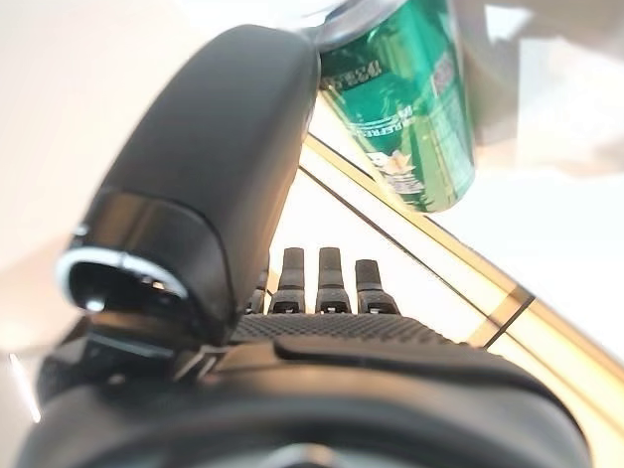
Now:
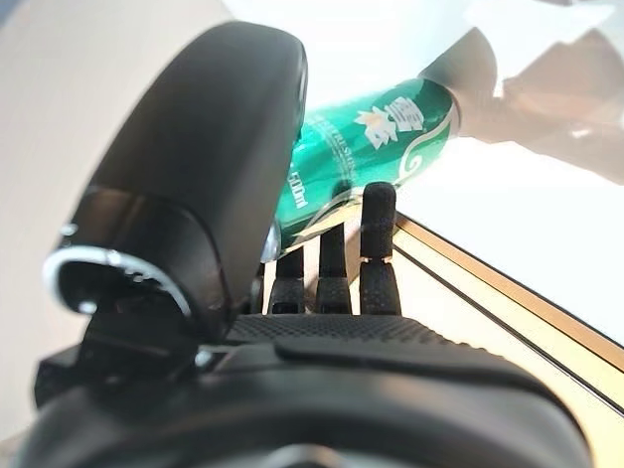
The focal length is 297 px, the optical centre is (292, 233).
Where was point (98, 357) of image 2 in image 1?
on the gripper
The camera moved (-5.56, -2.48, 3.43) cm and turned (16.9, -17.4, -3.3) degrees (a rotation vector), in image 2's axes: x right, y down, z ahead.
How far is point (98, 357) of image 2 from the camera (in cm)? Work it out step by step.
Same point in image 1: it moves with the camera, so can't triangulate
Estimated depth ≈ 5.1 cm
